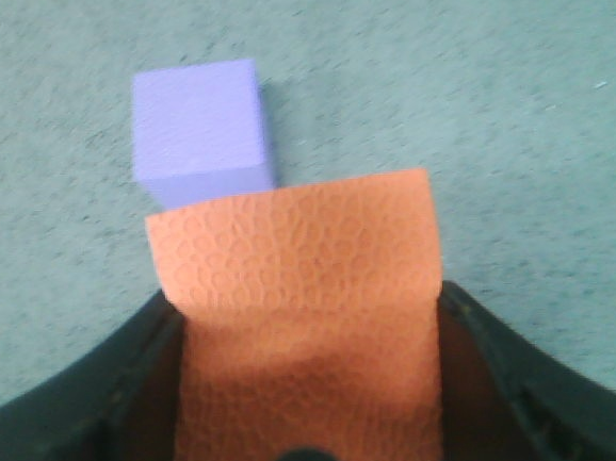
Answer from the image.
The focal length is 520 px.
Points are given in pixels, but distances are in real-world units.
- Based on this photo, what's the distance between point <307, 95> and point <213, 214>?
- about 235mm
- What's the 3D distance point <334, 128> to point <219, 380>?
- about 234mm
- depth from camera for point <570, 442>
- about 67mm
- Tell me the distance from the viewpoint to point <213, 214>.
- about 102mm
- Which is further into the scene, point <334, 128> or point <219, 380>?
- point <334, 128>
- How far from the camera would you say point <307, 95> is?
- about 322mm
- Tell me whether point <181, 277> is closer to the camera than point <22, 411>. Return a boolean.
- false
